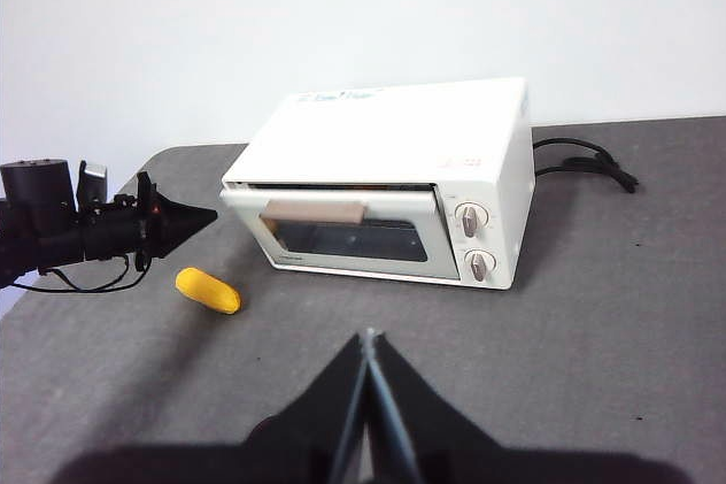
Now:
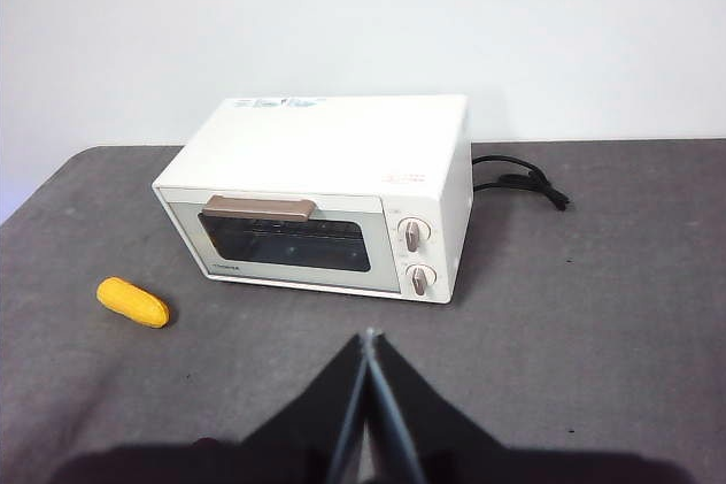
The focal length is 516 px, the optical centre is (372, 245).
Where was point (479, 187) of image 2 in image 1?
[542, 172]
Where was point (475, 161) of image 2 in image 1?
[536, 144]
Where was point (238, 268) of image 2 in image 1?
[301, 259]
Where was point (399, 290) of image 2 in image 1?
[458, 276]
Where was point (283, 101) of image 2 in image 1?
[342, 94]
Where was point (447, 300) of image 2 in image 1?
[508, 286]
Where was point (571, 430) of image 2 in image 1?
[638, 417]
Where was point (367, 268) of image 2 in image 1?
[424, 257]
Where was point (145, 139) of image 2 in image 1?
[216, 138]
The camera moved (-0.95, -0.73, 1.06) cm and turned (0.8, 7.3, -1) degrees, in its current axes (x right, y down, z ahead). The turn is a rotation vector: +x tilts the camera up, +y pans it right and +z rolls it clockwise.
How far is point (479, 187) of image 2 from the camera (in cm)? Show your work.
Same point in image 1: (542, 172)
Lens distortion: small
Without the rotation = (542, 172) rotated by (-0.8, -7.3, 1) degrees = (473, 184)
Disparity in x = 473 − 479 = -6 px, too small to triangulate
Depth by eye ≈ 84.3 cm
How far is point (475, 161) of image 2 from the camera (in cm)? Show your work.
Same point in image 1: (536, 144)
Lens distortion: small
Without the rotation = (536, 144) rotated by (-0.8, -7.3, 1) degrees = (467, 157)
Disparity in x = 467 − 475 = -8 px, too small to triangulate
Depth by eye ≈ 89.1 cm
